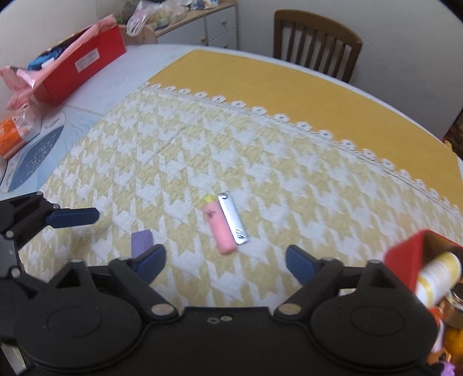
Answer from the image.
Tell me if the pink tube is wider than 1.4 inches.
Answer:
no
Of the red box at (84, 63) and the pink tube, which one is farther from the camera?
Answer:
the red box
How far off is the red box at (84, 63) from the pink tube at (214, 216)?
Answer:
21.7 inches
